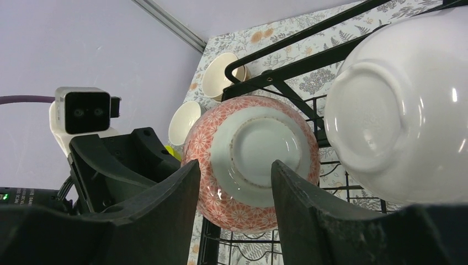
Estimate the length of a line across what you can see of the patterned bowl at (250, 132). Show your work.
Actual size ≈ 9.7 cm
Opposite edges: (201, 212), (295, 111)
Size in pixels = √((295 - 201)² + (212 - 111)²) = 138 px
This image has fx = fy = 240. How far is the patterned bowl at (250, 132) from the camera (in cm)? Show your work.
Depth = focal length × actual size / size in pixels = 240 × 9.7 / 138 = 16.9 cm
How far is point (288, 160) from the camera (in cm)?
15.0
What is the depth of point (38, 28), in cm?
56.0
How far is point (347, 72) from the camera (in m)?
0.128
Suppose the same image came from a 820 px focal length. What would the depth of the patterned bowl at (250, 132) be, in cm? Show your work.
Depth = focal length × actual size / size in pixels = 820 × 9.7 / 138 = 57.6 cm
